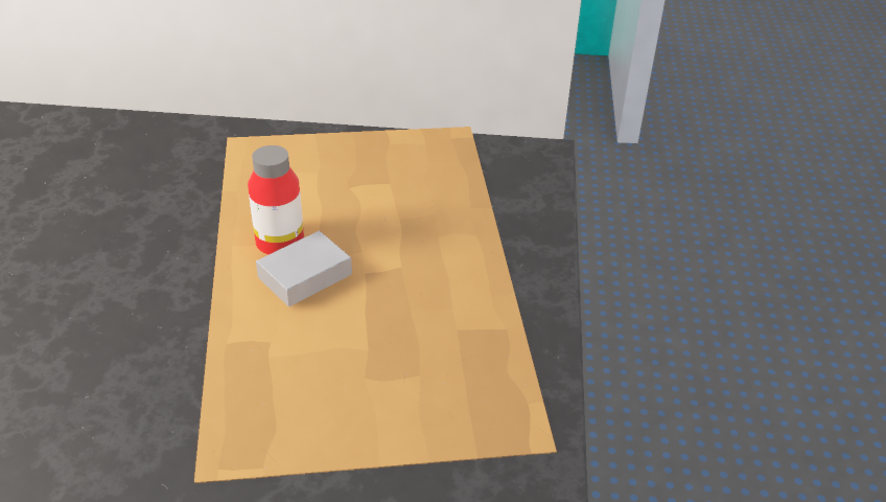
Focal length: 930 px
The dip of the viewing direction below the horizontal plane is 40°.
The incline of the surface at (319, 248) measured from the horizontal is 0°.
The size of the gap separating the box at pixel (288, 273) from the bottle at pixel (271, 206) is 10 millimetres.
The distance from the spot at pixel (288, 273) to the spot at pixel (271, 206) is 60 millimetres.
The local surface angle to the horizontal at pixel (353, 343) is 0°.
